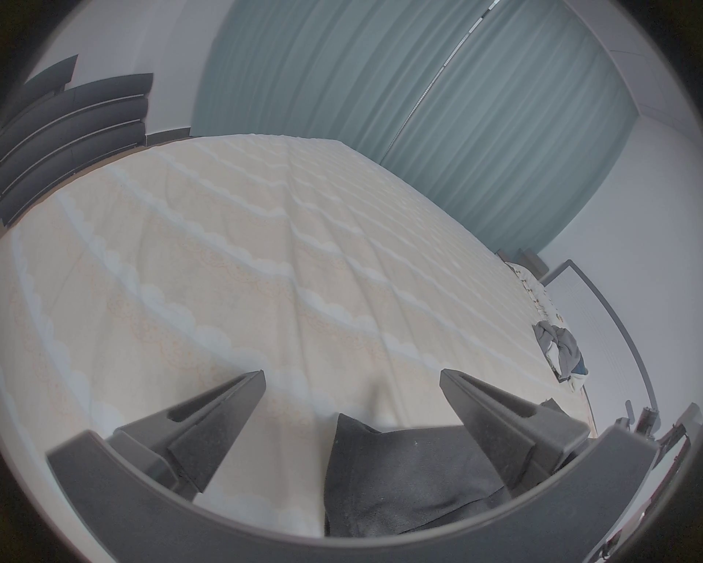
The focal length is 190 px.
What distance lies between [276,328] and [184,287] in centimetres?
7.5

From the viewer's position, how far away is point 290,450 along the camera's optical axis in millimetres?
82

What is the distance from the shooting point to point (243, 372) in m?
0.099

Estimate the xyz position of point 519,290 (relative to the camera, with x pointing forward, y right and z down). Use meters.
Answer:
(0.826, 0.930, 0.050)

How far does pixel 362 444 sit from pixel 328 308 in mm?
106

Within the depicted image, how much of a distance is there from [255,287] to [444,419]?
0.203m

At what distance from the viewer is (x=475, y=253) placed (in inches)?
27.53

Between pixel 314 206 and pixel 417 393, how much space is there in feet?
0.876

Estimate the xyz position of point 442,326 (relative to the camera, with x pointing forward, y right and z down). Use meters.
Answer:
(0.232, 0.121, 0.058)

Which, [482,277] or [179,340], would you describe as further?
[482,277]

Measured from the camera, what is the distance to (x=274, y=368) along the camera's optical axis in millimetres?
109

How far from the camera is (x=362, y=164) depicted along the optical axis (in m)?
0.747

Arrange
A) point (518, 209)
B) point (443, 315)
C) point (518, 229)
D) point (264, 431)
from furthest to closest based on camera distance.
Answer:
point (518, 229) > point (518, 209) > point (443, 315) > point (264, 431)

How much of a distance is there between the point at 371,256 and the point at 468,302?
224 millimetres

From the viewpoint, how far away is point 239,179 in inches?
8.95

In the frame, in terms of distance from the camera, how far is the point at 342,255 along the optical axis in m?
0.220

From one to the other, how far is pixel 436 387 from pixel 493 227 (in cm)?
171.4

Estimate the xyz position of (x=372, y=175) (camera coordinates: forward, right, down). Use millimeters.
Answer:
(665, 87, -405)

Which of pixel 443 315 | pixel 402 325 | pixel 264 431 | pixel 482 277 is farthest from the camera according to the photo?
pixel 482 277

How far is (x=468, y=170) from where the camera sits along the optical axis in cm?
109.6

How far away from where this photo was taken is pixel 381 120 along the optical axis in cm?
99.1

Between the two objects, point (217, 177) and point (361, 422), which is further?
point (217, 177)

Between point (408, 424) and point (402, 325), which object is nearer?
point (408, 424)
